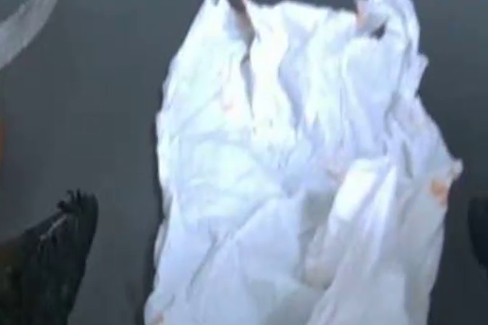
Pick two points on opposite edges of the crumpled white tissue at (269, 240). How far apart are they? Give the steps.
Real size ≈ 7.5 cm
Endpoints: (158, 233), (441, 253)
Apparent size = √((441 - 158)² + (253 - 233)²) = 284 px
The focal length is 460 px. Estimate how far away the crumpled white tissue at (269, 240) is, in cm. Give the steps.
Distance from the camera = focal length · real size / apparent size = 460 · 7.5 / 284 = 12.1 cm
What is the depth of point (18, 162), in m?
0.13
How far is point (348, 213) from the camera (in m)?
0.12
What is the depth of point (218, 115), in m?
0.14
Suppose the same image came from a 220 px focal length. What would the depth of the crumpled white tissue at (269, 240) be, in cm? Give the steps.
Distance from the camera = focal length · real size / apparent size = 220 · 7.5 / 284 = 5.8 cm
